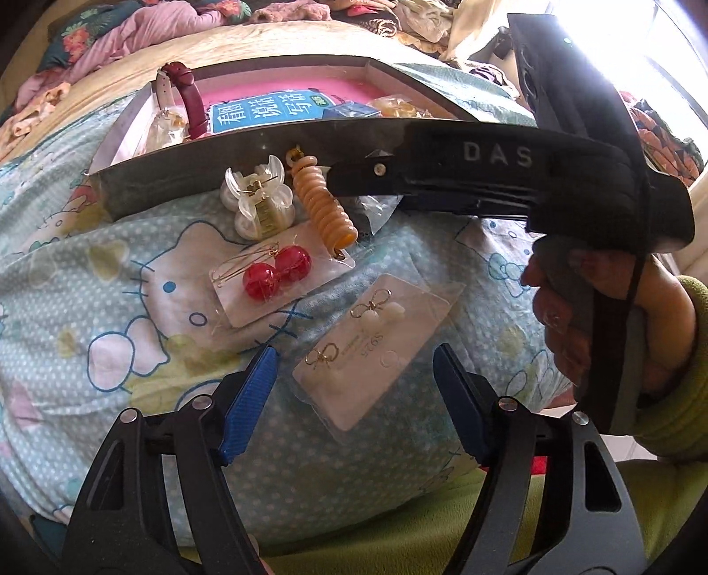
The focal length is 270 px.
<question>Looking at this photo, what's the depth of point (x=333, y=286)? Say it as you would aloud.</question>
<answer>thirteen centimetres</answer>
<question>Depth to point (x=458, y=224), please. Say it as you would aloud.</question>
<answer>eighteen centimetres</answer>
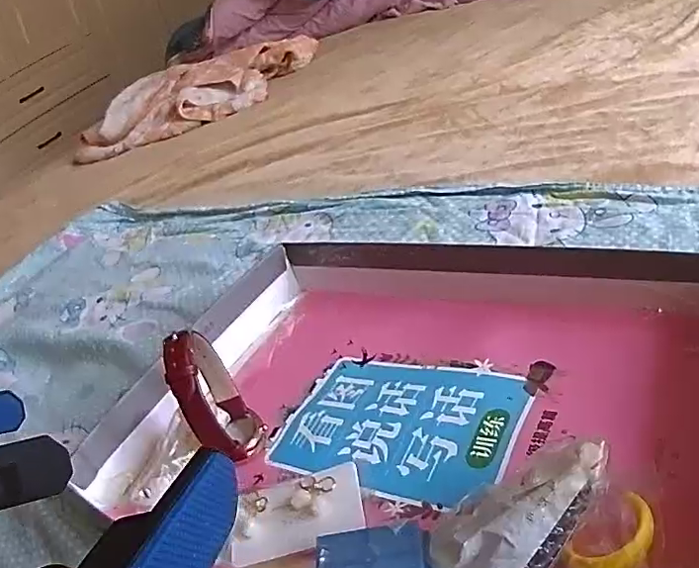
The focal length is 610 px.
<question>Looking at this photo, what's the depth of point (x=145, y=40)? Say it as you would aloud.</question>
<answer>two hundred fifty-six centimetres</answer>
<question>Depth to the beige bed at (x=577, y=77), please. Say it as you would aloud.</question>
<answer>sixty-six centimetres</answer>
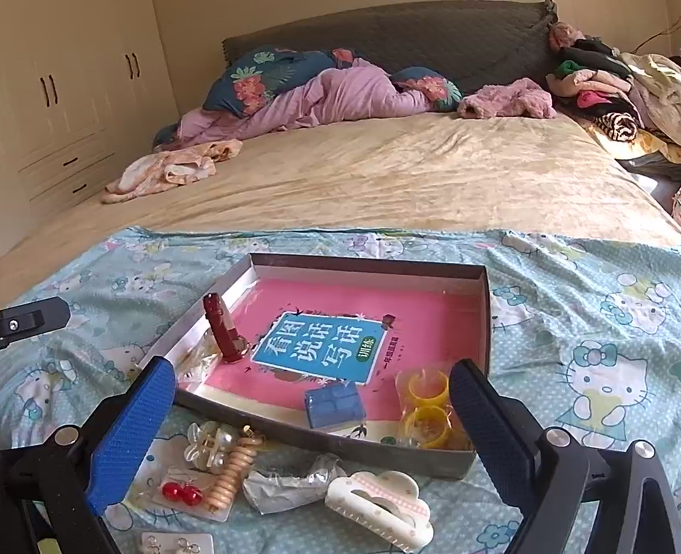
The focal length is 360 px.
<question>Looking at this photo, what's the depth of point (x=526, y=446)? Say it as you would aloud.</question>
<answer>seven centimetres</answer>
<question>Depth to point (x=185, y=43), please. Say it as you would aloud.</question>
<answer>two hundred twenty-two centimetres</answer>
